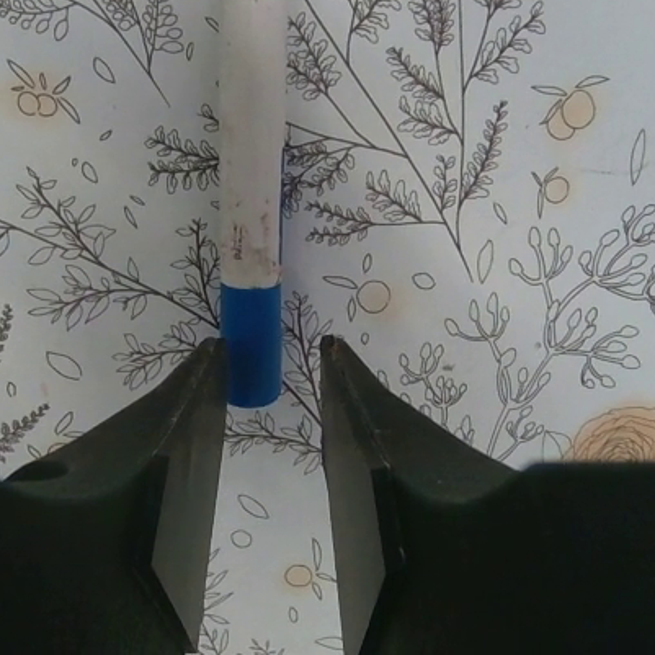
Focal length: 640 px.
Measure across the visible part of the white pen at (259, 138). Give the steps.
Actual span ≈ 1.4 cm
Opposite edges: (221, 138), (283, 138)
Span in pixels = 283 − 221 = 62 px
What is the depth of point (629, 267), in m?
0.174
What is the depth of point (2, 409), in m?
0.166
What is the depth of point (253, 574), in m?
0.189
